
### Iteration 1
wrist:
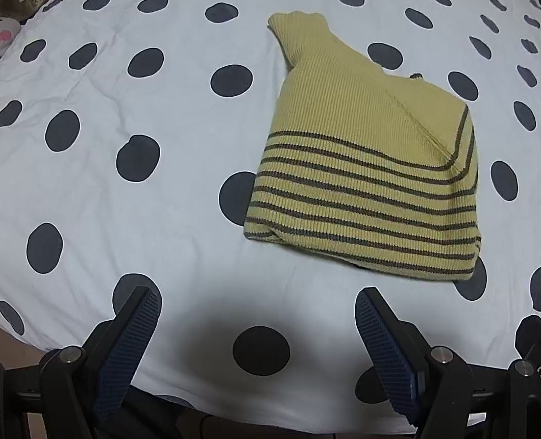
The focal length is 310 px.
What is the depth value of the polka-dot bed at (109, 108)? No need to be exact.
The camera is 37 centimeters from the polka-dot bed at (109, 108).
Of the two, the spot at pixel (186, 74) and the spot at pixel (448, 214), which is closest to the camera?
Going with the spot at pixel (448, 214).
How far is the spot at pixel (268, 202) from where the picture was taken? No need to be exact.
31 centimeters.
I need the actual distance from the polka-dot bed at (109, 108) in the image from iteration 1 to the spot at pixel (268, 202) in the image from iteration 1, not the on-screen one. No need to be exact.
I get 26 centimeters.

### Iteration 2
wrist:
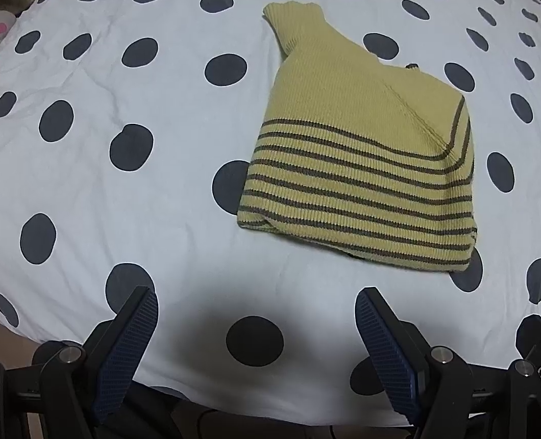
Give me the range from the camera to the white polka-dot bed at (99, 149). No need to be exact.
The depth is 34 centimeters.
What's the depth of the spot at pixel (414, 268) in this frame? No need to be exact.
The camera is 31 centimeters from the spot at pixel (414, 268).
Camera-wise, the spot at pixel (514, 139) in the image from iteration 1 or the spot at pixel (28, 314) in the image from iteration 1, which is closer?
The nearer one is the spot at pixel (28, 314) in the image from iteration 1.
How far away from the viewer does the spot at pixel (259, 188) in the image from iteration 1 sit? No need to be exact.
Close to 31 centimeters.
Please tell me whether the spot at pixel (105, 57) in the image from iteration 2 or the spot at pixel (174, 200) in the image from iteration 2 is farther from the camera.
The spot at pixel (105, 57) in the image from iteration 2.
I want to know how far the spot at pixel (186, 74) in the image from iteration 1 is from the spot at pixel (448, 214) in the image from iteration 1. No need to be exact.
It comes to 38 centimeters.
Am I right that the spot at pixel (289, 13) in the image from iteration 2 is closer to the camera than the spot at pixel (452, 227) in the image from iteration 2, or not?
no
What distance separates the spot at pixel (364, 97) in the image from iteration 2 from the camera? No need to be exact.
It's about 31 centimeters away.
